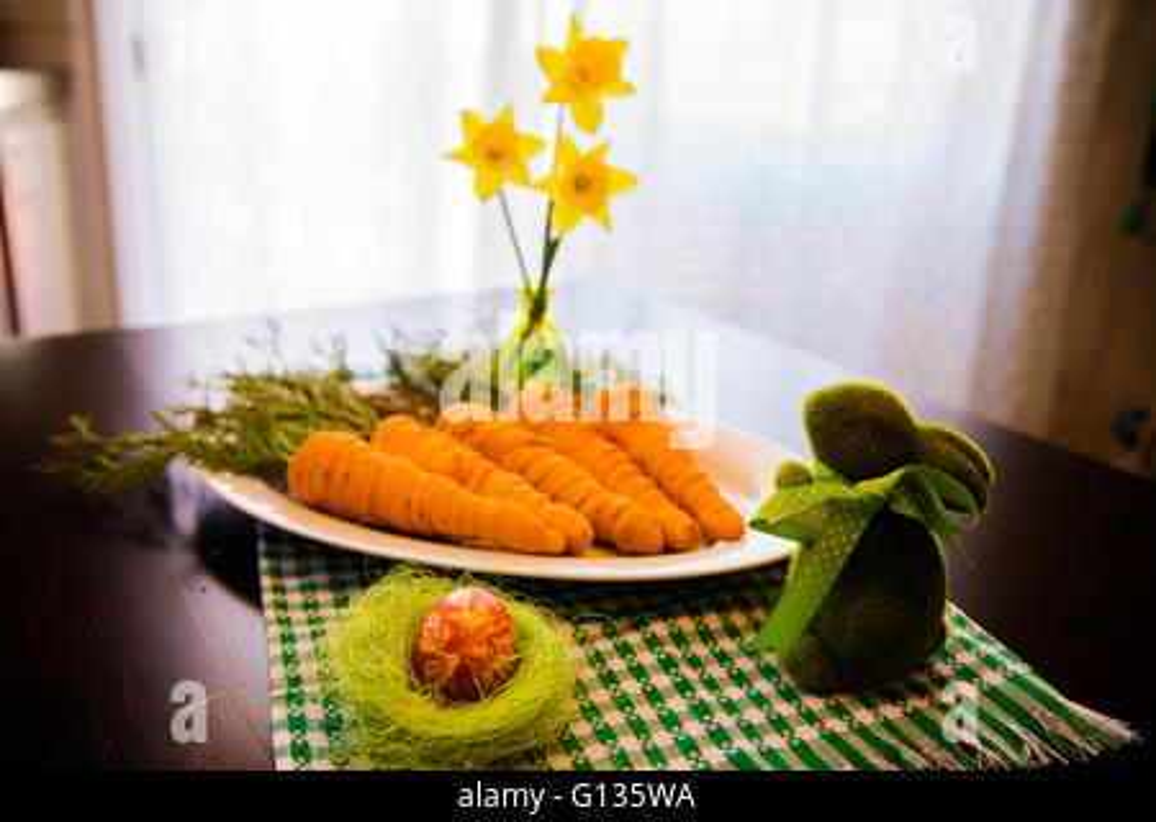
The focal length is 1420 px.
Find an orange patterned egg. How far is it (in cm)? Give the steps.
Location: (466, 646)
Opposite edges: (445, 699), (489, 592)
Apparent size = sqrt((489 - 445)^2 + (699 - 592)^2) = 116 px
Actual size ≈ 5.3 cm
Distance = focal length * actual size / apparent size = 1420 * 5.3 / 116 = 64.9 cm
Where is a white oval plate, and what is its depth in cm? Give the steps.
Location: (599, 566)
Opposite edges: (224, 499), (795, 545)
Apparent size = sqrt((795 - 224)^2 + (545 - 499)^2) = 573 px
Actual size ≈ 32.3 cm
Distance = focal length * actual size / apparent size = 1420 * 32.3 / 573 = 80.0 cm
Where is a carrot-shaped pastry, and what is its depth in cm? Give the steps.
Location: (407, 497)
Opposite edges: (291, 461), (563, 545)
Apparent size = sqrt((563 - 291)^2 + (545 - 461)^2) = 285 px
Actual size ≈ 15.9 cm
Distance = focal length * actual size / apparent size = 1420 * 15.9 / 285 = 79.2 cm
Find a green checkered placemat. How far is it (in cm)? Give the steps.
Location: (692, 682)
Opposite edges: (268, 635), (1131, 735)
Apparent size = sqrt((1131 - 268)^2 + (735 - 635)^2) = 869 px
Actual size ≈ 41.1 cm
Distance = focal length * actual size / apparent size = 1420 * 41.1 / 869 = 67.2 cm
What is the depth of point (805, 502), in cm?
68.3
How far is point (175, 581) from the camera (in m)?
0.759
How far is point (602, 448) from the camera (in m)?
0.844
